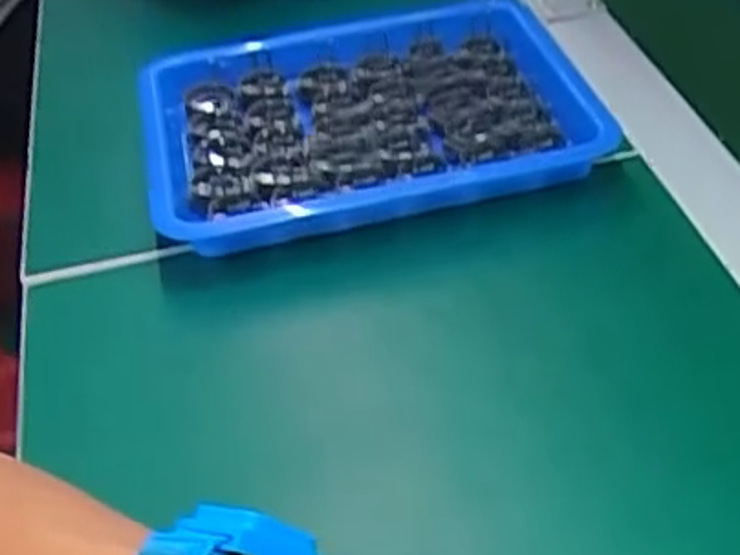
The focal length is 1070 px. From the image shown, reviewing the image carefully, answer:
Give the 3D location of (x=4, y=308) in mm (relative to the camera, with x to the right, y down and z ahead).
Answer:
(-468, 40, 1398)

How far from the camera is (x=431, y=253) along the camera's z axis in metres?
0.489

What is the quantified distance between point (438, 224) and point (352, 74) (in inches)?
5.10

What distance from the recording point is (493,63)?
580 millimetres

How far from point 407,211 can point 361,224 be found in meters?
0.022

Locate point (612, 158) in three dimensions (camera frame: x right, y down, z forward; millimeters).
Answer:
(116, -57, 510)

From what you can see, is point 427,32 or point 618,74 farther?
point 618,74

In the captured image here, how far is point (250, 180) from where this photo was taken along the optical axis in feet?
1.703

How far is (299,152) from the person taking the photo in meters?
0.540

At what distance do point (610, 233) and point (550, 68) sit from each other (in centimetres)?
13.6

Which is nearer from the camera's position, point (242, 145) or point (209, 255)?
point (209, 255)

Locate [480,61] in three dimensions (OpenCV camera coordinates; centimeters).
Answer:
(6.0, -11.7, 58.1)

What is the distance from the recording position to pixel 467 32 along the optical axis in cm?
61.0

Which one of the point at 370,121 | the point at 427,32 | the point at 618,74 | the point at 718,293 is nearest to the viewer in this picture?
the point at 718,293

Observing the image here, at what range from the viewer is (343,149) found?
538 mm

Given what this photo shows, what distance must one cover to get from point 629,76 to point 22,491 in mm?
517

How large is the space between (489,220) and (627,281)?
0.071 m

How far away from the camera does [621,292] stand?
47.7 centimetres

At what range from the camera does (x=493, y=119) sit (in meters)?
0.542

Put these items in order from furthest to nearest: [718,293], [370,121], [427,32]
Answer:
[427,32]
[370,121]
[718,293]

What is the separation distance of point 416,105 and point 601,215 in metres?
0.128

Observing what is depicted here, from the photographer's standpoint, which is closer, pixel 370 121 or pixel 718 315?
pixel 718 315

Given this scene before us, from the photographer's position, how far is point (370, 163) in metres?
0.523
